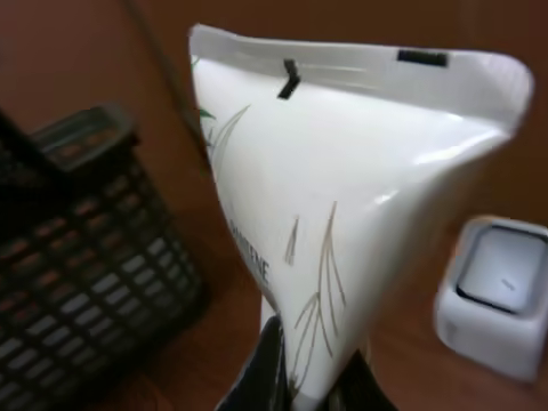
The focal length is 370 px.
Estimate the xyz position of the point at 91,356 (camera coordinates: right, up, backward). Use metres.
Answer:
(-0.215, -0.180, -0.459)

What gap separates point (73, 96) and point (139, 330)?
541 mm

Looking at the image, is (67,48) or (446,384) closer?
(446,384)

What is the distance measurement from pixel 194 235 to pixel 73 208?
13.87 inches

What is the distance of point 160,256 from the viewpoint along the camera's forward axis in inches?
17.95

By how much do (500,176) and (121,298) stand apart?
0.454 metres

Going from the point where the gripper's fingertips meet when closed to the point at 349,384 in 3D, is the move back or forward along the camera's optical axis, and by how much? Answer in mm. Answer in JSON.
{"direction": "back", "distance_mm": 33}

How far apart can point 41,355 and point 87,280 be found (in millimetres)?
99

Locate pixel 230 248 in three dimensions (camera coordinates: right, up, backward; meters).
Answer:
(-0.073, -0.074, -0.648)

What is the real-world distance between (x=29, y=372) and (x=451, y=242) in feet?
1.693

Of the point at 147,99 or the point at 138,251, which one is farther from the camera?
the point at 147,99

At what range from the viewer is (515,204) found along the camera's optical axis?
0.396 m

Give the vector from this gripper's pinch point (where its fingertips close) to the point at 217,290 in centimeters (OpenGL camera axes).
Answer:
(-9.2, -9.5, -47.9)

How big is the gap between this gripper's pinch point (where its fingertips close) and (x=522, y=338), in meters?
0.291

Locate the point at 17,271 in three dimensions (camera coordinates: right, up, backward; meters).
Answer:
(-0.246, -0.063, -0.377)

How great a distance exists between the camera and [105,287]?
0.431 metres

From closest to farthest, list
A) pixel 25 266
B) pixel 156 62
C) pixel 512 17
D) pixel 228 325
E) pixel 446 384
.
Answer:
pixel 512 17, pixel 446 384, pixel 25 266, pixel 228 325, pixel 156 62

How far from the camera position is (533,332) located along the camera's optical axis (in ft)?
0.939

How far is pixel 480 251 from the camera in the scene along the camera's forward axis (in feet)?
1.139

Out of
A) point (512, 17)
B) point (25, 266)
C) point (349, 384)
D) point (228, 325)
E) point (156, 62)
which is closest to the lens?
point (349, 384)

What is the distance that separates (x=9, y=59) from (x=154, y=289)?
0.545m

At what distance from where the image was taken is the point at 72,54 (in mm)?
761

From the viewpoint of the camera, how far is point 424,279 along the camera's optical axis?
0.441m

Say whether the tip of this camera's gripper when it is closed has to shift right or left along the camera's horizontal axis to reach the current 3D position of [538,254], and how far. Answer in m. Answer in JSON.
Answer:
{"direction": "right", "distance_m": 0.231}

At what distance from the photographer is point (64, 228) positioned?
38.2 cm

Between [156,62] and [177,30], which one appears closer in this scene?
[177,30]

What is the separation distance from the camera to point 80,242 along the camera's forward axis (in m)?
0.396
